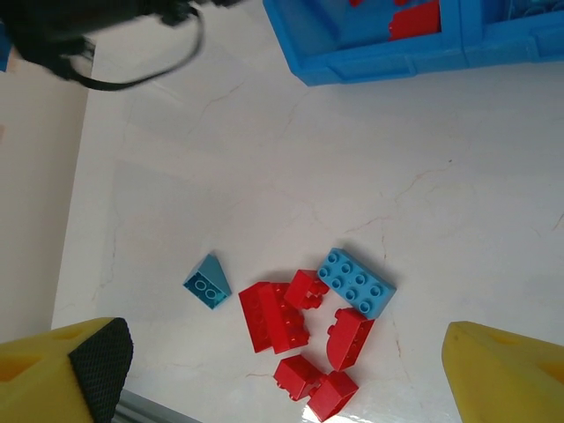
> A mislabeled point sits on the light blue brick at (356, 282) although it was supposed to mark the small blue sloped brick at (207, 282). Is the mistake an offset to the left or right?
right
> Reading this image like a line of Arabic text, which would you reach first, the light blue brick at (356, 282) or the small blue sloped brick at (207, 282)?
the light blue brick
